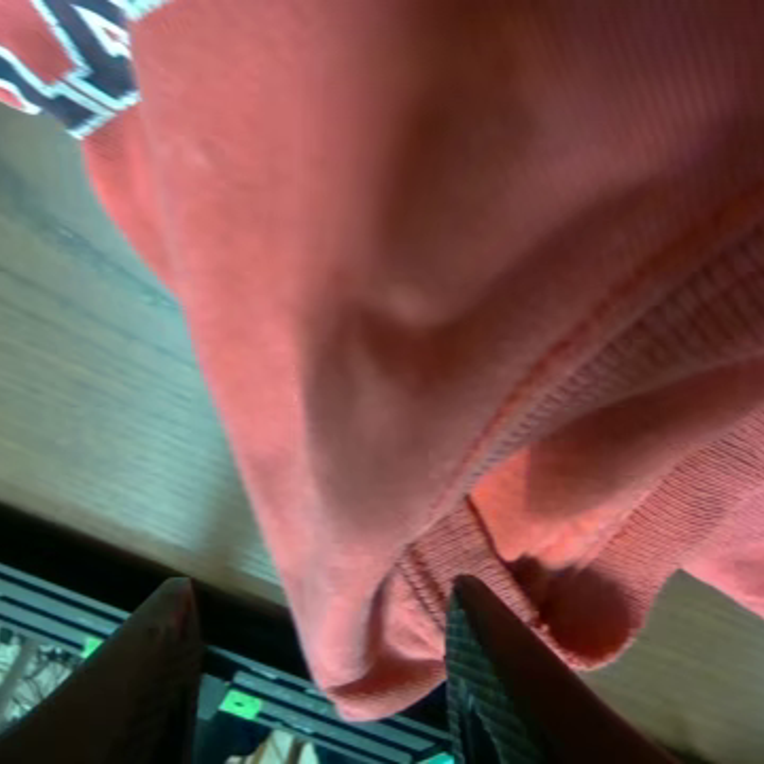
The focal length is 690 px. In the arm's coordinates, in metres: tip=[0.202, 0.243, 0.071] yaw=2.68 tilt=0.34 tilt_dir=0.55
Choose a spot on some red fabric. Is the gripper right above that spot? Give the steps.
Red fabric: at (574, 245)
Where the gripper would land: (340, 531)
Error right in the image ~ 0.026 m
Error up in the image ~ 0.044 m
Image right, in the arm's axes = (cos(yaw), sin(yaw)) = (cos(2.68), sin(2.68)) = (-0.895, 0.445)
Image up, in the arm's axes = (-sin(yaw), cos(yaw)) = (-0.445, -0.895)
Move = error right * image right + error up * image up = 0.026 * (-0.895, 0.445) + 0.044 * (-0.445, -0.895) = (-0.043, -0.028) m
Goal = tip + move = (0.202, 0.243) + (-0.043, -0.028) = (0.159, 0.215) m
Distance to move = sqrt((-0.043)**2 + (-0.028)**2) = 0.051 m
Lined up (within 0.02 m)? 0.051 >= 0.02, so no
